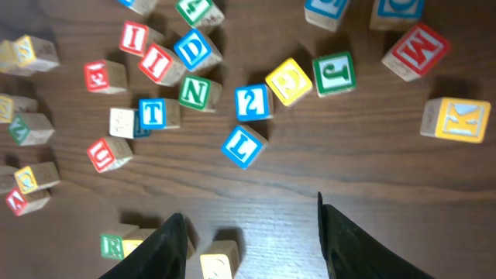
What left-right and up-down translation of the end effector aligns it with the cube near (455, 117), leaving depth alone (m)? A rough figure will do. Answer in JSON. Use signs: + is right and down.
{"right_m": 0.16, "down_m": -0.01}

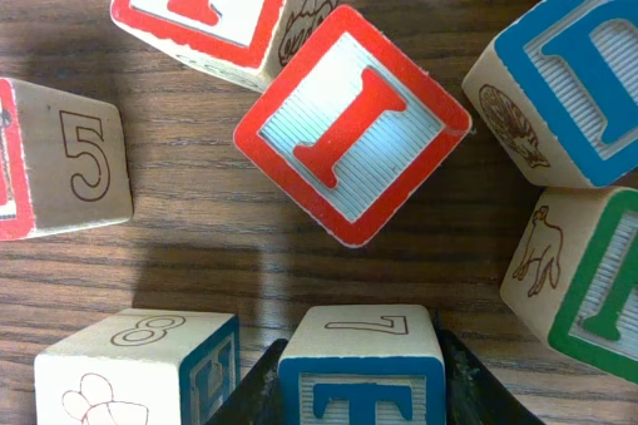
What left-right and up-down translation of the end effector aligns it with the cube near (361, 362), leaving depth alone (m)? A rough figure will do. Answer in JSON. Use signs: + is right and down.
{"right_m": 0.00, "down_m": -0.02}

